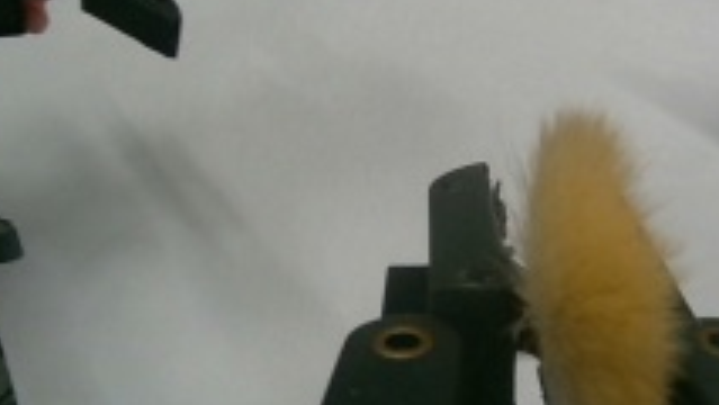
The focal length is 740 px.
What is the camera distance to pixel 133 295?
0.326 m

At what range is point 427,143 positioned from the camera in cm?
31.6

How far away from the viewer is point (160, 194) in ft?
1.186

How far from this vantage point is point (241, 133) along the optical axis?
0.367 meters

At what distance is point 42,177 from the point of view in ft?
1.323

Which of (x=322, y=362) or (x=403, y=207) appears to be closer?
(x=322, y=362)

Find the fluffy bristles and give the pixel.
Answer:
(595, 312)

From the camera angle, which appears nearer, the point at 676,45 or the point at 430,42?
the point at 676,45

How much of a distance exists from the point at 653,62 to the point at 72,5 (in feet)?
1.264

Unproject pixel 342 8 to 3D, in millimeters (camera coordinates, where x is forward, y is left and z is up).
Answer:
(402, 8, 106)

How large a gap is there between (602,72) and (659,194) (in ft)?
0.231

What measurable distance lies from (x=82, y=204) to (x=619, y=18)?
0.892ft

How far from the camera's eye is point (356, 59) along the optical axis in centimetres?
37.1

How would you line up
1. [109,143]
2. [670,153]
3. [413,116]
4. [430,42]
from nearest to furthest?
[670,153] → [413,116] → [430,42] → [109,143]

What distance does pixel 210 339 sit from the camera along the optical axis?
296 mm

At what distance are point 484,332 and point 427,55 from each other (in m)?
0.282

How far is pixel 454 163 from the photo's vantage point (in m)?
0.304

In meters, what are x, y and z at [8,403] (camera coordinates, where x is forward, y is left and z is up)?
(0.407, 0.181, -0.105)
